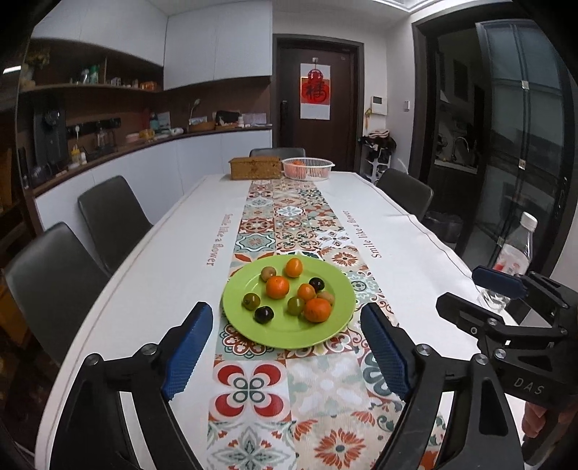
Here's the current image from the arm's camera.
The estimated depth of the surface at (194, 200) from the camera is 81.9 cm.
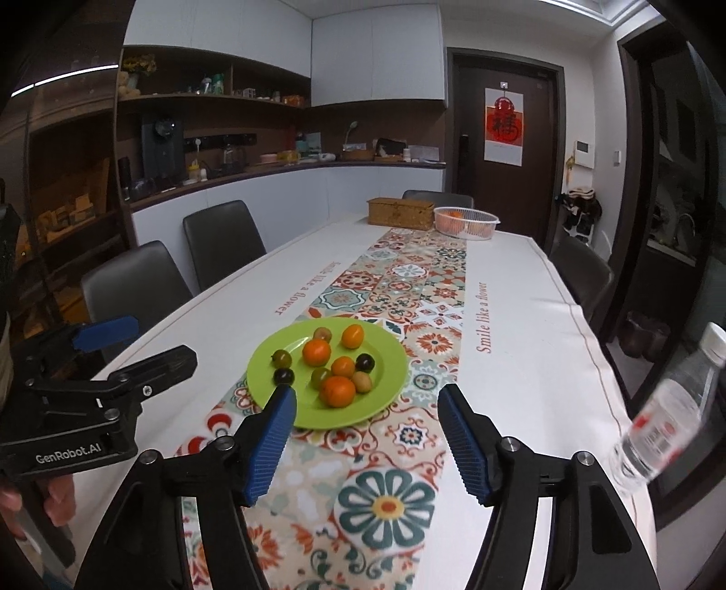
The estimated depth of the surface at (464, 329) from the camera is 46.4 cm.
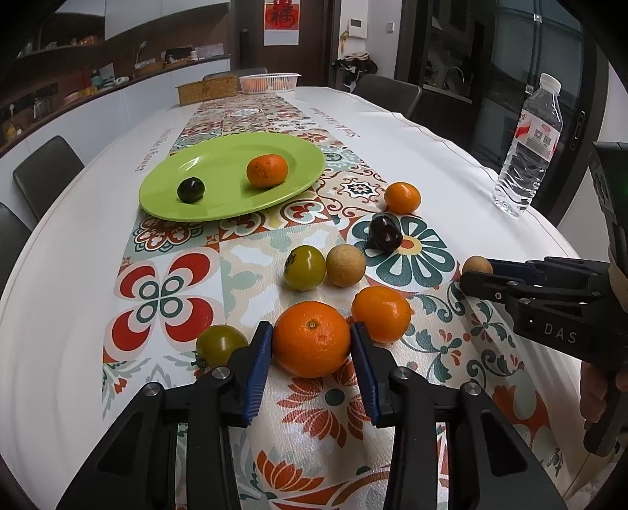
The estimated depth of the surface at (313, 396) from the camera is 11.3 cm.
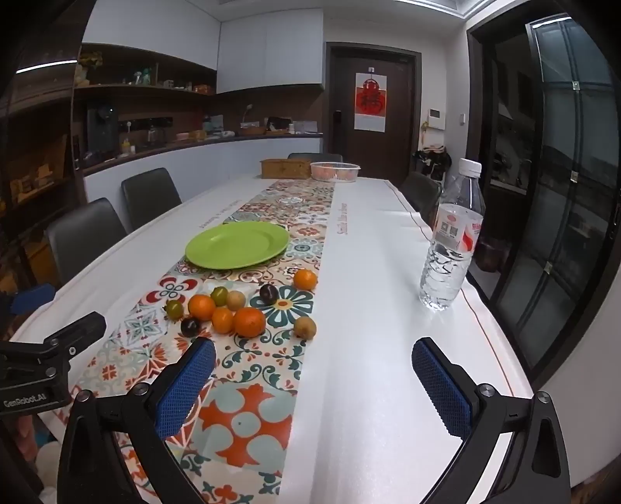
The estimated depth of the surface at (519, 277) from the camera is 107.7 cm.
